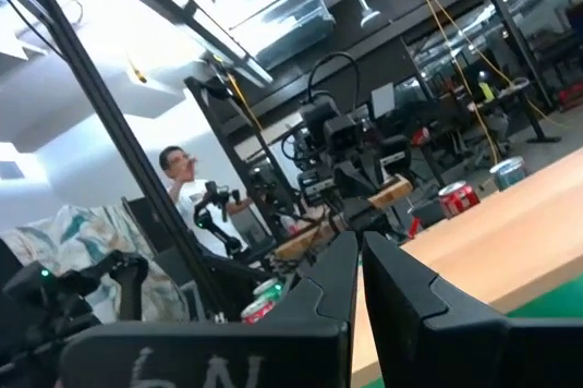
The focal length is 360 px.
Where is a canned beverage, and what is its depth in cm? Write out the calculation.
Position in the image: (458, 196)
Edge pixels: (442, 205), (472, 190)
Size in pixels = sqrt((472 - 442)^2 + (205 - 190)^2) = 34 px
True size ≈ 4.7 cm
Distance = focal length * true size / size in pixels = 360 * 4.7 / 34 = 49.8 cm
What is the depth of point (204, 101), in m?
1.738
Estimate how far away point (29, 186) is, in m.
1.876
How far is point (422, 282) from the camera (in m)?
0.071
